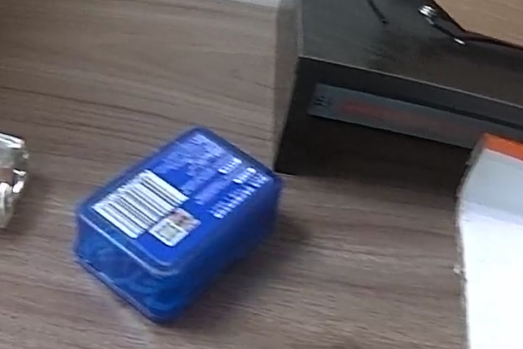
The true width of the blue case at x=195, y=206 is 6.3cm.
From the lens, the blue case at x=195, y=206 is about 28.2cm away.
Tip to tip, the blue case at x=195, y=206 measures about 9.2cm.
